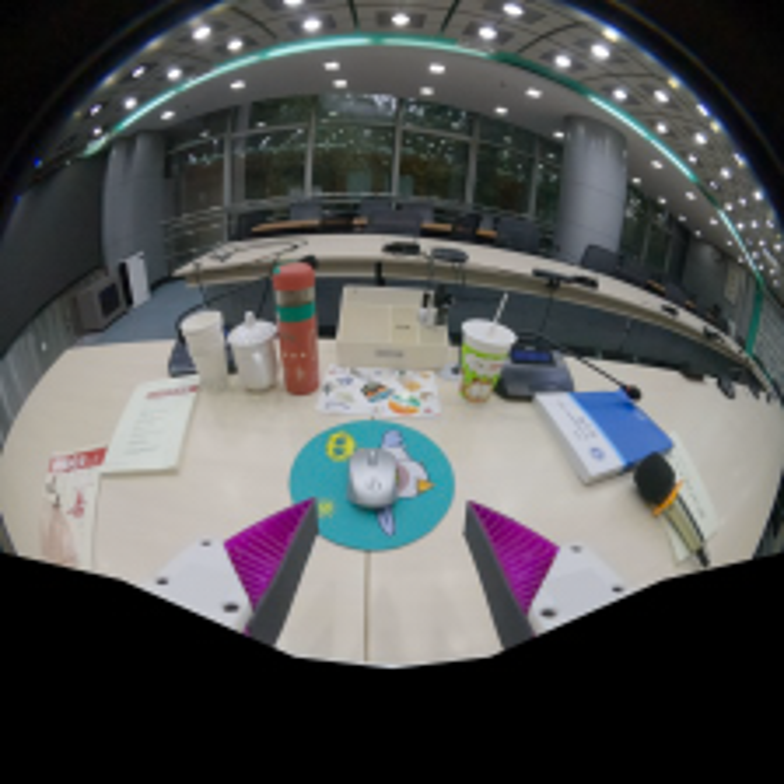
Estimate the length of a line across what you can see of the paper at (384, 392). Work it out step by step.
Real size ~ 21.1 cm
Opposite edges: (320, 389), (435, 396)
Apparent size = sqrt((435 - 320)**2 + (396 - 389)**2) = 115 px
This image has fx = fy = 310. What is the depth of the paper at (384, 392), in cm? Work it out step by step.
Depth = focal length * real size / apparent size = 310 * 21.1 / 115 = 56.9 cm
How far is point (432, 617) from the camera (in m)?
0.248
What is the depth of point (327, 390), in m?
0.550
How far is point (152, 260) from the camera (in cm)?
346.8
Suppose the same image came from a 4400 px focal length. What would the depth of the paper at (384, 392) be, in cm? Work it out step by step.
Depth = focal length * real size / apparent size = 4400 * 21.1 / 115 = 807.3 cm
